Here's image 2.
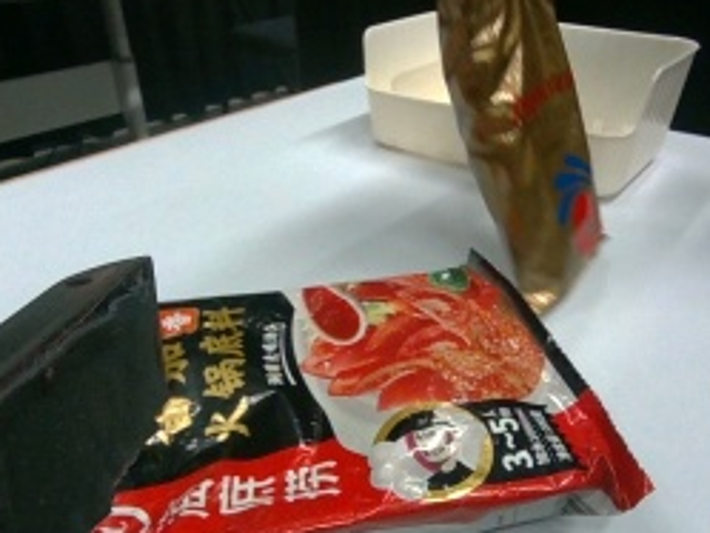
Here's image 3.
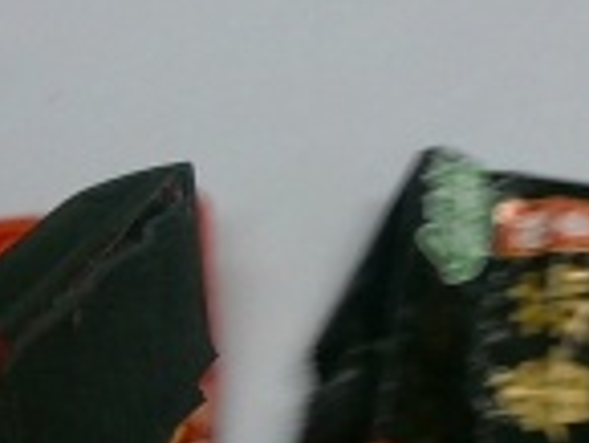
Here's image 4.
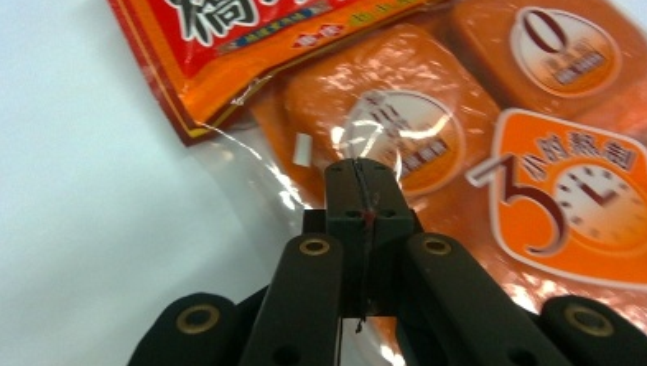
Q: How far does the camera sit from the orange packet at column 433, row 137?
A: 10.4 cm
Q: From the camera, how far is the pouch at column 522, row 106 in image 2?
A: 28.8 cm
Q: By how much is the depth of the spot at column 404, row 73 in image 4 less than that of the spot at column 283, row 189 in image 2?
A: 34.3 cm
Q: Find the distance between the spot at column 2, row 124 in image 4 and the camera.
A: 13.5 cm
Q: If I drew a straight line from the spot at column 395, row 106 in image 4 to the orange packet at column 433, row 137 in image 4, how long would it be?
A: 1.6 cm
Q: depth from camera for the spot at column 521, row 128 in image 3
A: 30.8 cm
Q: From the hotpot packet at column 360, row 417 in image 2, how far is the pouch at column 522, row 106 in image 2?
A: 16.5 cm
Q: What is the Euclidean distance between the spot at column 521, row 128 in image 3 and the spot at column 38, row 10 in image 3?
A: 19.5 cm
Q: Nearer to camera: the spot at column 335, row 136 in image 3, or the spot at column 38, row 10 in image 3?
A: the spot at column 335, row 136 in image 3
